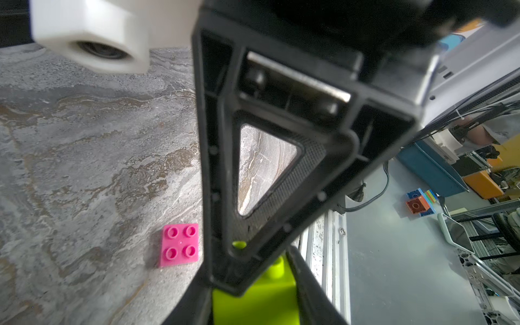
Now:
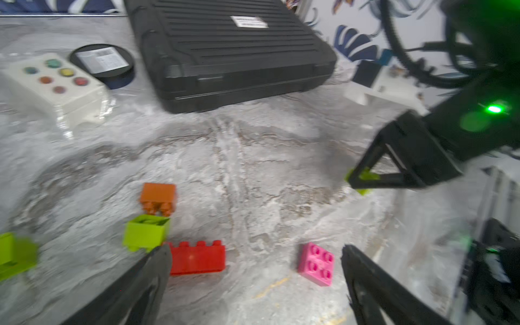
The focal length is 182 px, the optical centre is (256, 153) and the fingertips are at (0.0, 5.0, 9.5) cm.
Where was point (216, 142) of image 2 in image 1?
out of view
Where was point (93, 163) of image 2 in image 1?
out of view
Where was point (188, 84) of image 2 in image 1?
out of view
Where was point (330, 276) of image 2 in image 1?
[195, 251]
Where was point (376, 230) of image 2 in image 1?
[244, 172]
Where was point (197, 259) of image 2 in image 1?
out of view
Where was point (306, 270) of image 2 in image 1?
[163, 262]
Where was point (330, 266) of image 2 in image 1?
[194, 239]
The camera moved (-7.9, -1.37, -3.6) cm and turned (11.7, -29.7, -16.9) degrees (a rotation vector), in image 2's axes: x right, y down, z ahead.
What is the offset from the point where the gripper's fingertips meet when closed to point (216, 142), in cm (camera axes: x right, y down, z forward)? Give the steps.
Match in image 1: out of view, so can't triangulate
Estimated depth ≈ 28.0 cm
Right of the camera = (x - centre x) * depth / focal length = (216 - 256) * 28.0 / 182 = -6.2 cm
Down from the camera = (y - centre y) * depth / focal length = (142 - 153) * 28.0 / 182 = -1.7 cm
From the fingertips = (right, down, depth) - fingertips = (-6.2, -1.7, 28.0) - (0.0, 5.0, 9.5) = (-6.2, -6.7, 18.5) cm
Would the fingertips close on that exact spot? no
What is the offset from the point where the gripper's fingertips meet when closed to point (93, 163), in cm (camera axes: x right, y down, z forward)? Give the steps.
Match in image 1: out of view, so can't triangulate
Estimated depth ≈ 21.8 cm
Right of the camera = (x - centre x) * depth / focal length = (93 - 256) * 21.8 / 182 = -19.5 cm
Down from the camera = (y - centre y) * depth / focal length = (163 - 153) * 21.8 / 182 = 1.2 cm
From the fingertips = (right, down, depth) - fingertips = (-19.5, 1.2, 21.8) - (0.0, 5.0, 9.5) = (-19.5, -3.8, 12.3) cm
Would the fingertips close on that exact spot? no
